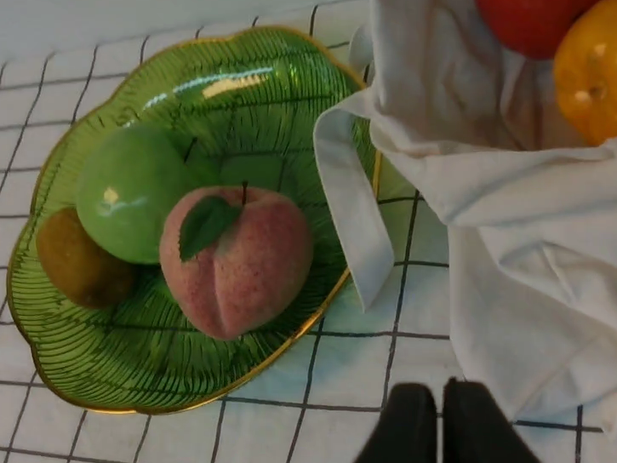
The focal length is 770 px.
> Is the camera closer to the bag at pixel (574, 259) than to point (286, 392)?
yep
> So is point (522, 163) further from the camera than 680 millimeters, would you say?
nope
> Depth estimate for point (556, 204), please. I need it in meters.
0.326 meters
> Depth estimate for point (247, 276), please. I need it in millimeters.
389 millimeters
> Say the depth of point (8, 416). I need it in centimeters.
48.4 centimeters
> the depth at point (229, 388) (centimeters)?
39.8 centimeters
